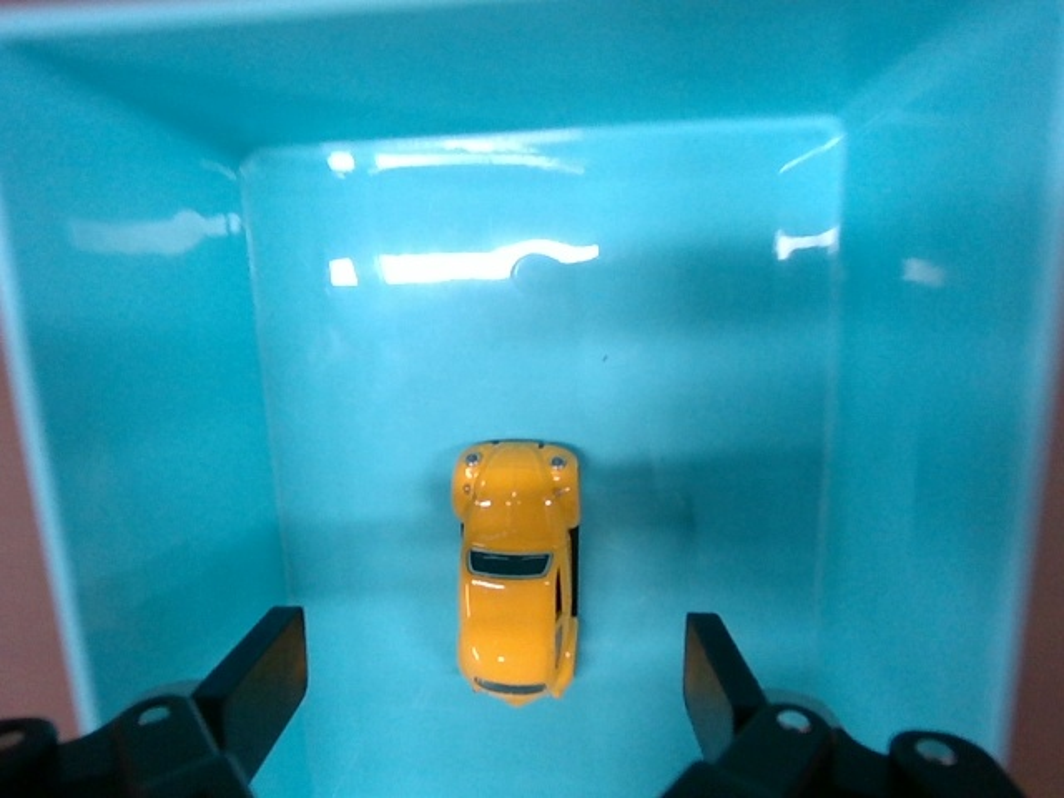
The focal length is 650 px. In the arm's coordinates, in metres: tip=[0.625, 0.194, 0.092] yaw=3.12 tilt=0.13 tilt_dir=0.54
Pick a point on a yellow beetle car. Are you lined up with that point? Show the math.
Yellow beetle car: at (517, 582)
Where the gripper would land: (525, 561)
Gap right in the picture ≈ -0.002 m
Gap up in the picture ≈ -0.007 m
Picture right, in the arm's axes = (cos(yaw), sin(yaw)) = (cos(3.12), sin(3.12)) = (-1.000, 0.022)
Picture up, in the arm's axes = (-sin(yaw), cos(yaw)) = (-0.022, -1.000)
Move = gap right · picture right + gap up · picture up = -0.002 · (-1.000, 0.022) + (-0.007) · (-0.022, -1.000) = (0.002, 0.007) m
New position = tip + move = (0.625, 0.194) + (0.002, 0.007) = (0.627, 0.201) m
Distance to move = √(0.002² + 0.007²) = 0.007 m
Lined up (within 0.02 m)? 0.007 < 0.02, so yes
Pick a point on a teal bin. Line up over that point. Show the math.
Teal bin: at (152, 418)
Where the gripper would land: (525, 561)
Gap right in the picture ≈ -0.108 m
Gap up in the picture ≈ 0.056 m
Picture right, in the arm's axes = (cos(yaw), sin(yaw)) = (cos(3.12), sin(3.12)) = (-1.000, 0.022)
Picture up, in the arm's axes = (-sin(yaw), cos(yaw)) = (-0.022, -1.000)
Move = gap right · picture right + gap up · picture up = -0.108 · (-1.000, 0.022) + 0.056 · (-0.022, -1.000) = (0.107, -0.058) m
New position = tip + move = (0.625, 0.194) + (0.107, -0.058) = (0.732, 0.136) m
Distance to move = √(0.107² + (-0.058)²) = 0.122 m
Lined up already (within 0.02 m)? 0.122 ≥ 0.02, so no
